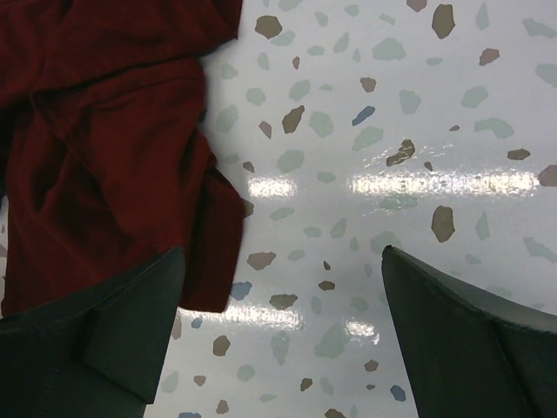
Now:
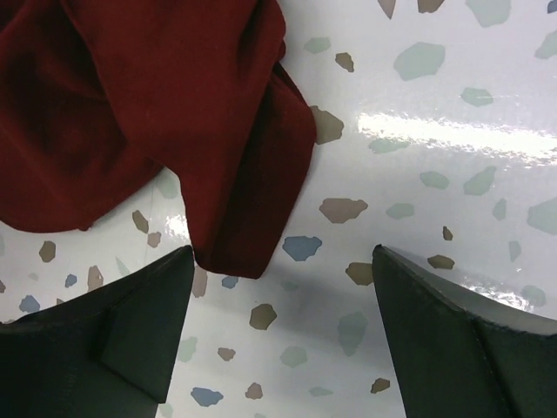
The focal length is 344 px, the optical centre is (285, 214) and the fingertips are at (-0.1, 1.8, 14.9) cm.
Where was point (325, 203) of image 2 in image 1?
[250, 257]
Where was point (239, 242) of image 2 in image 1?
[198, 292]
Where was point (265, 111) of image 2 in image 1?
[207, 200]
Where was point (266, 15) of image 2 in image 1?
[196, 142]
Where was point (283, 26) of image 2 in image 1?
[207, 148]
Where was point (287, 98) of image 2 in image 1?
[219, 189]
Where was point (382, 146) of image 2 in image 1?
[278, 215]
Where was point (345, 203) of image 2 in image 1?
[261, 255]
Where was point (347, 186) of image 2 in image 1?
[261, 244]
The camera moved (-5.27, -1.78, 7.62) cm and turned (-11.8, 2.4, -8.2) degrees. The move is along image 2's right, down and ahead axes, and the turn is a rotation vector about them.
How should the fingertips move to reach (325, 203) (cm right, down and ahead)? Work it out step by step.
Same point in image 1: (250, 257)
Lens distortion: small
Without the rotation = (250, 257) rotated by (11.8, -2.4, 8.2) degrees = (235, 180)
Shift in x = 235 - 325 = -90 px
Pixels from centre = 235 - 285 = -50 px
Depth = (focal length × move right - pixels from centre × move ahead) / shift = (344 × (-5.27) - (-50) × 7.62) / (-90) = (-1812.88 - (-381)) / (-90) = -1431.88 / (-90) = 15.9 cm
Right of the camera = (x - centre x) × depth / focal length = (325 - 285) × 15.9 / 344 = 1.8 cm
Down from the camera = (y - centre y) × depth / focal length = (203 - 214) × 15.9 / 344 = -0.5 cm
Offset = (right, down, depth) - fingertips = (1.8, -0.5, 15.9) - (-0.1, 1.8, 14.9) = (1.9, -2.3, 1.0) cm
Would the fingertips close on that exact spot? no
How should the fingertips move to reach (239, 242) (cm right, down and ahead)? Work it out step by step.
Same point in image 1: (198, 292)
Lens distortion: small
Without the rotation = (198, 292) rotated by (11.8, -2.4, 8.2) degrees = (179, 207)
Shift in x = 179 - 239 = -60 px
Pixels from centre = 179 - 285 = -106 px
Depth = (focal length × move right - pixels from centre × move ahead) / shift = (344 × (-5.27) - (-106) × 7.62) / (-60) = (-1812.88 - (-807.72)) / (-60) = -1005.16 / (-60) = 16.8 cm
Right of the camera = (x - centre x) × depth / focal length = (239 - 285) × 16.8 / 344 = -2.2 cm
Down from the camera = (y - centre y) × depth / focal length = (242 - 214) × 16.8 / 344 = 1.4 cm
Offset = (right, down, depth) - fingertips = (-2.2, 1.4, 16.8) - (-0.1, 1.8, 14.9) = (-2.1, -0.4, 1.9) cm
Would the fingertips close on that exact spot? maybe
